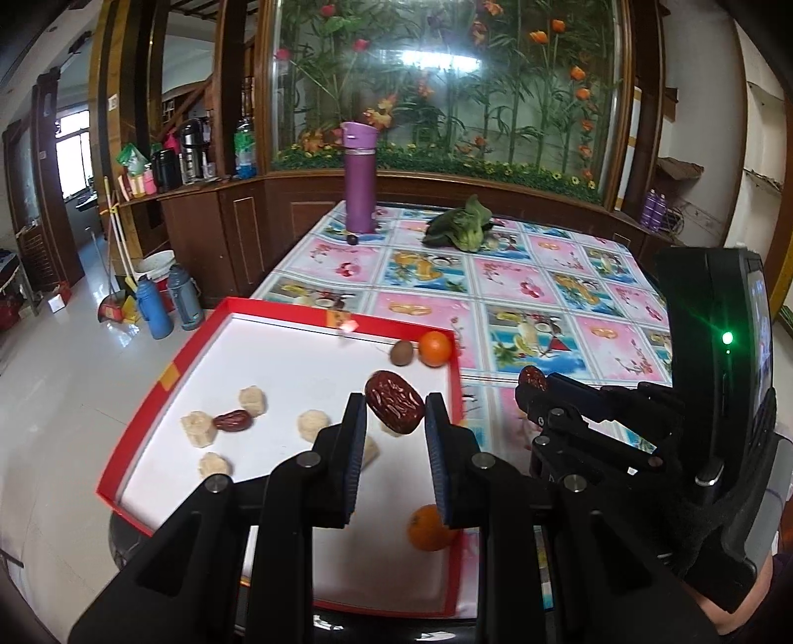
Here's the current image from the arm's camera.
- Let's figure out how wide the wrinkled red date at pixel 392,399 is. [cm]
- 1.8 cm
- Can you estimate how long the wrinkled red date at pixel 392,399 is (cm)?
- 2.7 cm
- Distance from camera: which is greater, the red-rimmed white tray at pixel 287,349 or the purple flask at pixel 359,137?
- The purple flask
